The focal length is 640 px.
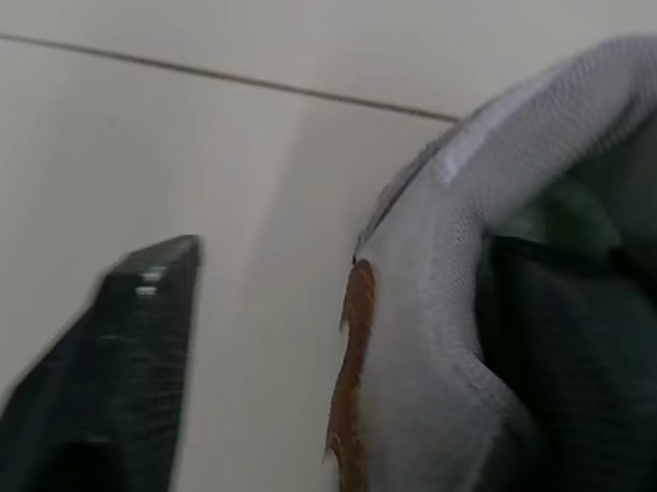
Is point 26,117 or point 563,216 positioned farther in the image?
point 26,117

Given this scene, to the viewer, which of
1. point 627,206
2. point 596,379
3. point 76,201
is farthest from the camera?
point 76,201

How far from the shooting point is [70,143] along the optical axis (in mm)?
159

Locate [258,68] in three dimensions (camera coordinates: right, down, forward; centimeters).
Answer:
(-1.9, -4.8, 16.8)

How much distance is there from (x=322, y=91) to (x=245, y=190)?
35 mm

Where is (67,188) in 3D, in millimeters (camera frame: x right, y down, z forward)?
(-65, -14, 154)

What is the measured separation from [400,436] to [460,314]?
0.02 m

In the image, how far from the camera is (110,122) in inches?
6.36

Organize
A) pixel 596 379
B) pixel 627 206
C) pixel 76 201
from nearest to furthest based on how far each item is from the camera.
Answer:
pixel 596 379 → pixel 627 206 → pixel 76 201

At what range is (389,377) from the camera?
7.7cm

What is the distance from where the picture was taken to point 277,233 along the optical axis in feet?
0.49

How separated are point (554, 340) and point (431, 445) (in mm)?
19

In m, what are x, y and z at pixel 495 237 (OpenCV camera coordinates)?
(0.024, -0.001, 0.092)

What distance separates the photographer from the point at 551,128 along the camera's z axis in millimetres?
81

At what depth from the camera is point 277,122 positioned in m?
0.16

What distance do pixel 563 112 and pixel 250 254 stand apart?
0.08m

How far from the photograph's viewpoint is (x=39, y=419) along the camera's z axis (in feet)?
0.20

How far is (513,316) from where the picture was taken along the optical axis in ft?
0.28

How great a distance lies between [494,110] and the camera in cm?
8.6

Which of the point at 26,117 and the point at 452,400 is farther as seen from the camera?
the point at 26,117

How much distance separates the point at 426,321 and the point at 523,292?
20 millimetres

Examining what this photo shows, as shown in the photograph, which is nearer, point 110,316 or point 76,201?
point 110,316
